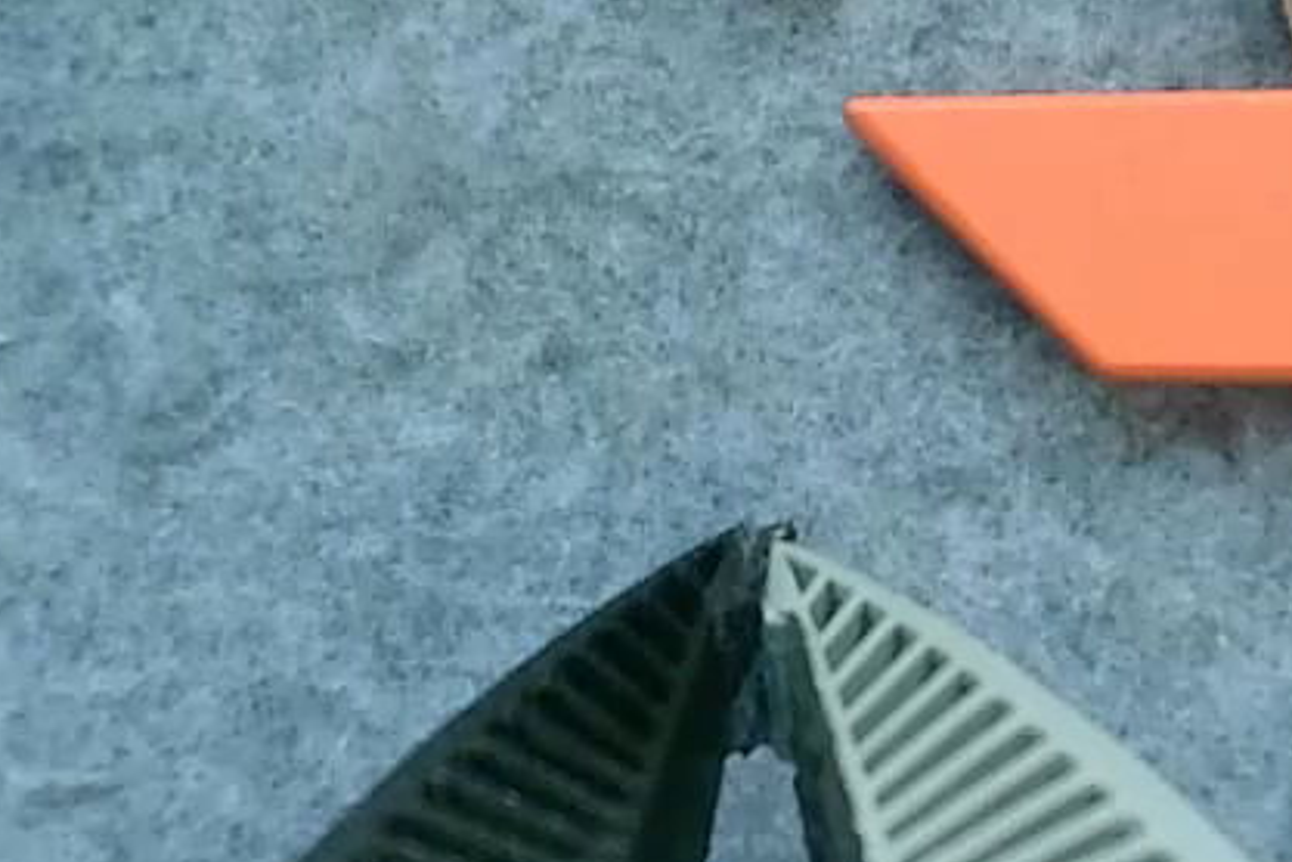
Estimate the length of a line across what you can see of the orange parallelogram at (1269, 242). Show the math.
Actual span: about 2.5 cm
Edge pixels: (1268, 383), (1271, 92)
Apparent span = sqrt((1271 - 1268)^2 + (383 - 92)^2) = 291 px
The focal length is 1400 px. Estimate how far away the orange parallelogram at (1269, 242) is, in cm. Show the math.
Distance from the camera = focal length * actual span / apparent span = 1400 * 2.5 / 291 = 12.0 cm
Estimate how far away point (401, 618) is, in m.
0.14
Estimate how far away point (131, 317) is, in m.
0.15
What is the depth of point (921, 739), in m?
0.10
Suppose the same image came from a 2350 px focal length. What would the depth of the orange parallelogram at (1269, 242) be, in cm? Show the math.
Distance from the camera = focal length * actual span / apparent span = 2350 * 2.5 / 291 = 20.2 cm
